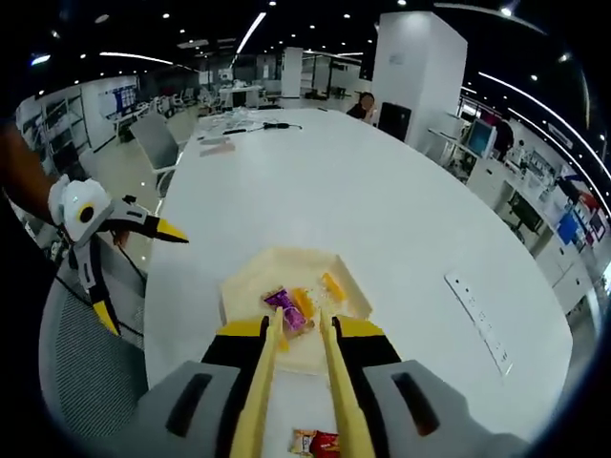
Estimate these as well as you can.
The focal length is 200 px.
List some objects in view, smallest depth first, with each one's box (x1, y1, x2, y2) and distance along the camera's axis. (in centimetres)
purple candy wrapper: [263, 287, 306, 331]; 25.6 cm
beige octagonal tray: [221, 247, 371, 374]; 34.1 cm
gray mesh chair: [130, 114, 186, 198]; 99.0 cm
computer monitor: [378, 102, 411, 141]; 217.0 cm

